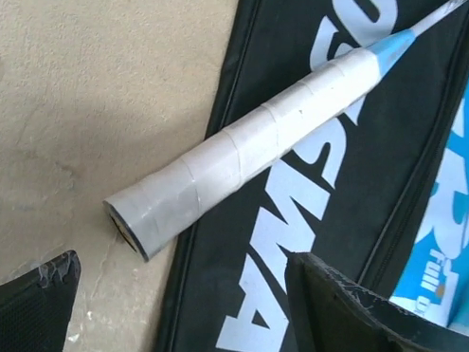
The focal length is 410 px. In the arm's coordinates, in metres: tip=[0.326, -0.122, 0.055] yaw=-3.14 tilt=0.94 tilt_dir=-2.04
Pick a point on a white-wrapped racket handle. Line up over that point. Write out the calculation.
White-wrapped racket handle: at (249, 145)
Going straight down, the gripper lands at: (165, 252)
Offset right in the picture ≈ 0.038 m
Offset up in the picture ≈ 0.045 m
Picture right, in the arm's axes = (cos(yaw), sin(yaw)) = (cos(-3.14), sin(-3.14)) = (-1.000, -0.002)
Picture up, in the arm's axes = (-sin(yaw), cos(yaw)) = (0.002, -1.000)
Move = offset right × picture right + offset up × picture up = 0.038 × (-1.000, -0.002) + 0.045 × (0.002, -1.000) = (-0.038, -0.045) m
New position = tip + move = (0.326, -0.122) + (-0.038, -0.045) = (0.288, -0.167) m
Distance to move = √((-0.038)² + (-0.045)²) = 0.059 m
Lined up already (within 0.02 m)? 0.059 ≥ 0.02, so no
